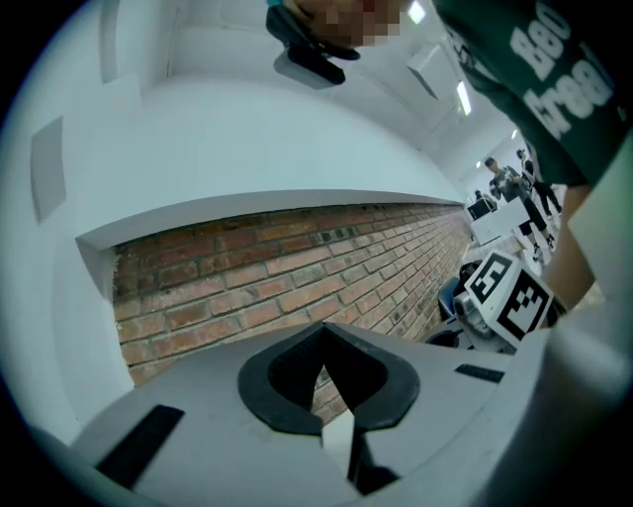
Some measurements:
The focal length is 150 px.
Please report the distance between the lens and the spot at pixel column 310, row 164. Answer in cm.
Around 48.5 centimeters
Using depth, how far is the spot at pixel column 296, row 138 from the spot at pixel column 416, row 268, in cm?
Around 87.6 centimeters
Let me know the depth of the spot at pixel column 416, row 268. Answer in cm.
Around 72.6 centimeters
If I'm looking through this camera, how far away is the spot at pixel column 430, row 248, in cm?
Around 90.6 centimeters
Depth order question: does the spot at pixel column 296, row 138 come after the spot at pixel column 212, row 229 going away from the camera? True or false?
True
